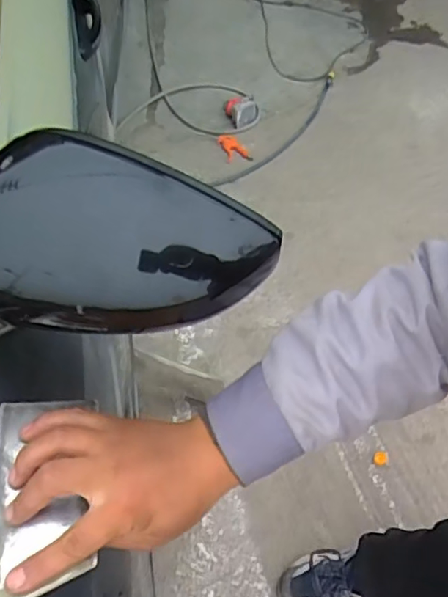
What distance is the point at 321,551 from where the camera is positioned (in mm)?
1150

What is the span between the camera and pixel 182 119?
2.008 m

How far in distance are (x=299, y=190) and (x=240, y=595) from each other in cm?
122.3

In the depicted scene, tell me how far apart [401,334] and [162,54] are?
2162mm

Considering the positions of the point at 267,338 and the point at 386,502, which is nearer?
the point at 386,502

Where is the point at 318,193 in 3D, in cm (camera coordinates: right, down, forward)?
(32.2, -35.7, 180.2)

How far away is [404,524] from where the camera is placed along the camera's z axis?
123.7 cm

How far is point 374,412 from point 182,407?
1002mm

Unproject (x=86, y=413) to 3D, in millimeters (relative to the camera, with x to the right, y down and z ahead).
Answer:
(-104, 87, 413)

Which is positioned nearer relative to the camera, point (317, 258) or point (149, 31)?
point (317, 258)

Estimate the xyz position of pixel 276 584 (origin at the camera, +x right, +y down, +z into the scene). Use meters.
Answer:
(0.114, 0.616, 1.156)

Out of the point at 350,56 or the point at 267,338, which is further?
the point at 350,56

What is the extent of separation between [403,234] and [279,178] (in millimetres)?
460

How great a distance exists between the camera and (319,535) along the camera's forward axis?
1.206 meters

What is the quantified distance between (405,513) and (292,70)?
1667mm

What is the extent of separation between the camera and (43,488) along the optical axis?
35.5 cm

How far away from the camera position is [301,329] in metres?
0.415

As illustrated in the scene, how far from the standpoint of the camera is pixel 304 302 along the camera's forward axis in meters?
1.546

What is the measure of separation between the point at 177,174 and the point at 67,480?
213 millimetres

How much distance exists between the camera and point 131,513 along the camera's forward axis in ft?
1.197

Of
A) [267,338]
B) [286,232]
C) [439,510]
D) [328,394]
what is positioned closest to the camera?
[328,394]

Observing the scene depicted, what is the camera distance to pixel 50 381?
1.617 ft

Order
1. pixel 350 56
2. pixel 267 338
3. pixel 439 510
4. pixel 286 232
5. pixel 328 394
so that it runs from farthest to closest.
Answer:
1. pixel 350 56
2. pixel 286 232
3. pixel 267 338
4. pixel 439 510
5. pixel 328 394
